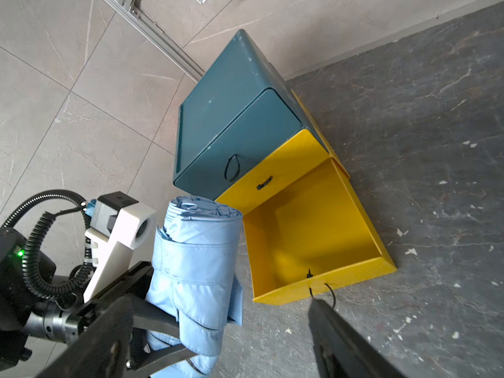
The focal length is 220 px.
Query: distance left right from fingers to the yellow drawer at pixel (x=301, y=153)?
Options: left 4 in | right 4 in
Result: right 4 in
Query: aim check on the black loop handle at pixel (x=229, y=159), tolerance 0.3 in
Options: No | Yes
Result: No
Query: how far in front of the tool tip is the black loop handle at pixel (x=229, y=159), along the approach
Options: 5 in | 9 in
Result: 9 in
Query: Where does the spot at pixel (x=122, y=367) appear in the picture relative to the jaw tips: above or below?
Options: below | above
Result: below
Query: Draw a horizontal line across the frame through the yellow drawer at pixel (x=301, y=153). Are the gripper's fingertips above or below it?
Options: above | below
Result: below
